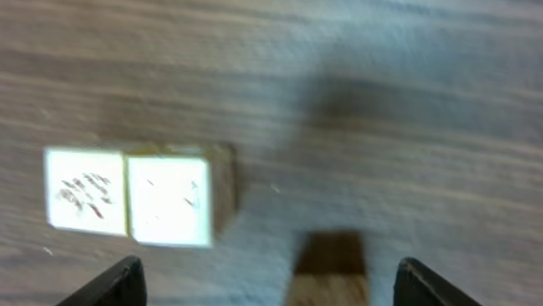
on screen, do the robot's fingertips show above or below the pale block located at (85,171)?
below
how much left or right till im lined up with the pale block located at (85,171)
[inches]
2.5 in left
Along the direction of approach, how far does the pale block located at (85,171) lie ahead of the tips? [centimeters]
5.1 cm
